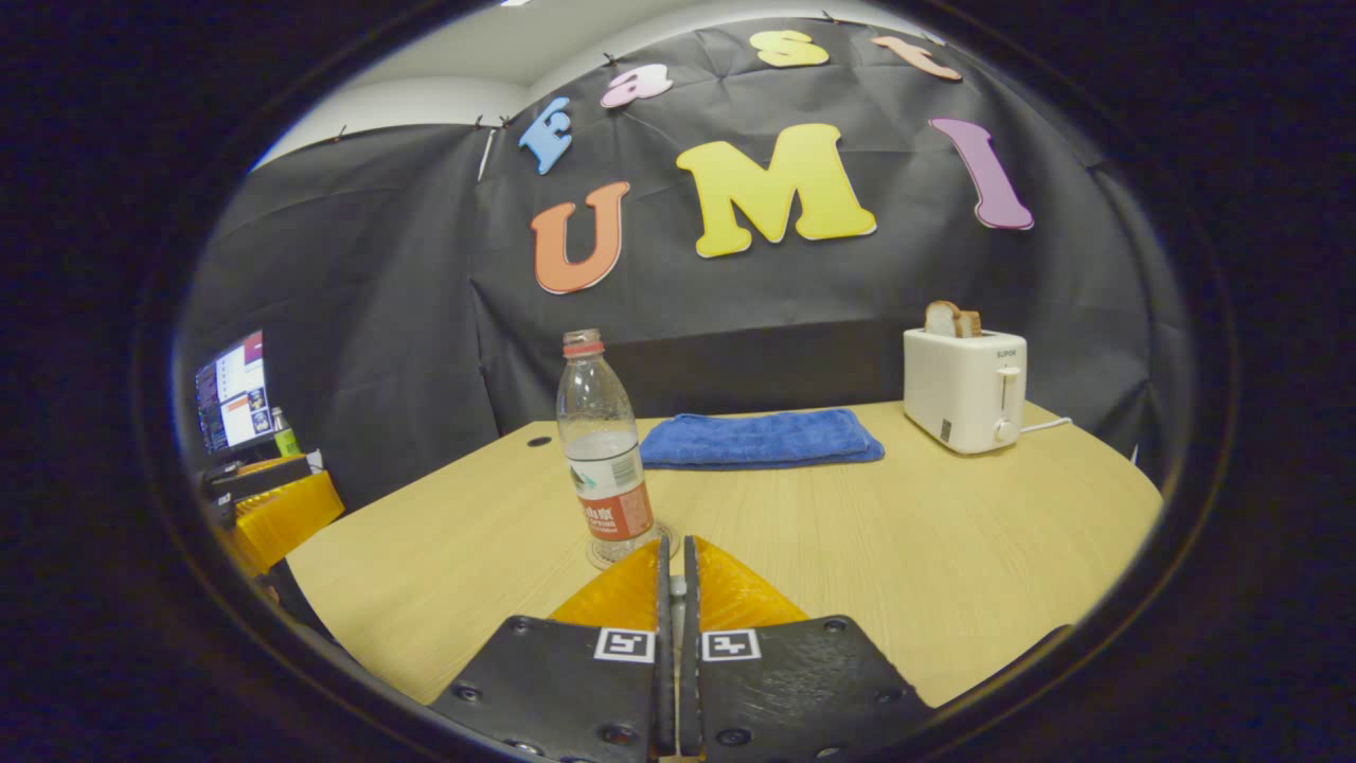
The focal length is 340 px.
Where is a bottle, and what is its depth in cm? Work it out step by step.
Location: (595, 417)
Endpoints: (564, 453), (637, 436)
Span in the image = sqrt((637 - 564)^2 + (453 - 436)^2) = 75 px
True span: about 6.0 cm
Depth = focal length * true span / span in the image = 340 * 6.0 / 75 = 27.2 cm
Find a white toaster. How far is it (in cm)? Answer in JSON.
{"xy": [962, 372], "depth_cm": 30.5}
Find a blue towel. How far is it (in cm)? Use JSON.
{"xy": [779, 441], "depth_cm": 46.9}
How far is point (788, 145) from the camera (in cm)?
46.7
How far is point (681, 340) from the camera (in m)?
0.678
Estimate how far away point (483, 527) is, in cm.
35.2
